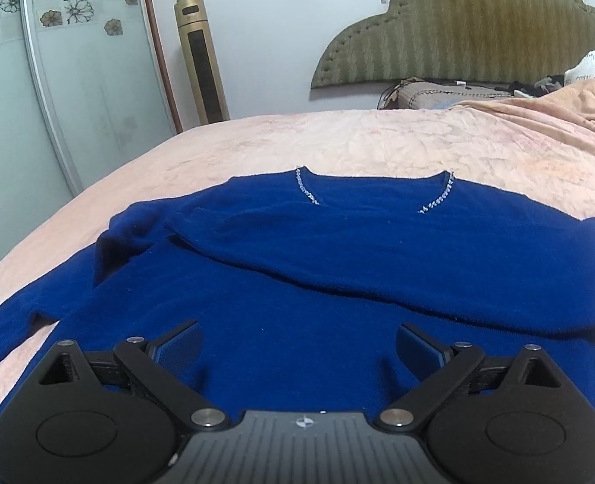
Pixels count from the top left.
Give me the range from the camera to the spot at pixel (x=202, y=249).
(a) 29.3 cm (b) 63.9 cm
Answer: (a) 29.3 cm
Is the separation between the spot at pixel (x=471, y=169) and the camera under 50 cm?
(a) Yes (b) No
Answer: (a) Yes
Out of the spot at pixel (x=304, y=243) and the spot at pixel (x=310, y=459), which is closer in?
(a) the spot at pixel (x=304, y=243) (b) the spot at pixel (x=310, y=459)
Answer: (b) the spot at pixel (x=310, y=459)
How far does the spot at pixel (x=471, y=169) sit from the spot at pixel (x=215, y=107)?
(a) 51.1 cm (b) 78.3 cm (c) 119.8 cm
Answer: (c) 119.8 cm
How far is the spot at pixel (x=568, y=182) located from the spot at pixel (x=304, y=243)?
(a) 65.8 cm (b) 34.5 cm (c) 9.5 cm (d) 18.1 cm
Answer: (b) 34.5 cm
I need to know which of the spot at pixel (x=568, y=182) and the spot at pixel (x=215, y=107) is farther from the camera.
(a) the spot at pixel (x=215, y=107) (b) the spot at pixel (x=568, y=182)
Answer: (a) the spot at pixel (x=215, y=107)
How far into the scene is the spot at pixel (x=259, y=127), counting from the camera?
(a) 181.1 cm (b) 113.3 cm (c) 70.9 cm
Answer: (c) 70.9 cm
